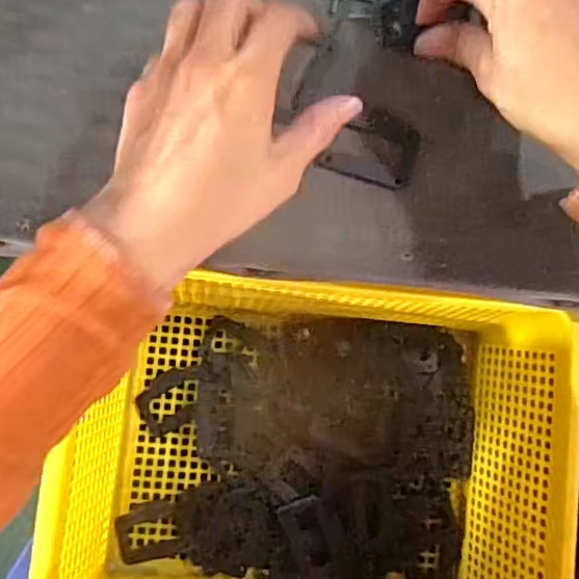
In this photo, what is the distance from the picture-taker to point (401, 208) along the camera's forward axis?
34.1 centimetres

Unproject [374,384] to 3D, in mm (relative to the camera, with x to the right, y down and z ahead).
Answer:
(62, 68, 465)

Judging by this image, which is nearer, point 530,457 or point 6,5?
point 6,5

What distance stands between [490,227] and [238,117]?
0.525ft

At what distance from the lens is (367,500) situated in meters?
0.46

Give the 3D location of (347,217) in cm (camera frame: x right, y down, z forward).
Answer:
(3.1, -3.9, 33.9)

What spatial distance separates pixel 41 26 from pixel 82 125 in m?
0.06

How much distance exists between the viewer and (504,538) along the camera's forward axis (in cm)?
43.3

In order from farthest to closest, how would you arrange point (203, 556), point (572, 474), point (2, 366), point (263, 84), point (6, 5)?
point (203, 556)
point (572, 474)
point (6, 5)
point (263, 84)
point (2, 366)

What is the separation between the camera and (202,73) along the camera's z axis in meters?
0.26

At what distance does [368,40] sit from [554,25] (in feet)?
0.34

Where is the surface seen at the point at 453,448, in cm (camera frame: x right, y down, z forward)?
(12.1, 11.6, 47.5)

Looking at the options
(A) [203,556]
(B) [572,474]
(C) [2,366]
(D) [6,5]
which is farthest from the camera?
(A) [203,556]

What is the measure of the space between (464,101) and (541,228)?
79 mm

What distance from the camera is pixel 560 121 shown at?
276mm

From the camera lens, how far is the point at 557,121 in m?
0.28

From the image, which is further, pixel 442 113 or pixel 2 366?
pixel 442 113

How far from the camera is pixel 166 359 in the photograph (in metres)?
0.46

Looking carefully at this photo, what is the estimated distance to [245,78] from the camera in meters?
0.26

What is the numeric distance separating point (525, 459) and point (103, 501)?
28.6cm

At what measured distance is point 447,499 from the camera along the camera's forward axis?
1.573 feet

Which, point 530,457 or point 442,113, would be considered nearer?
point 442,113

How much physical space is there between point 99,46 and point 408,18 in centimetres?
16.5
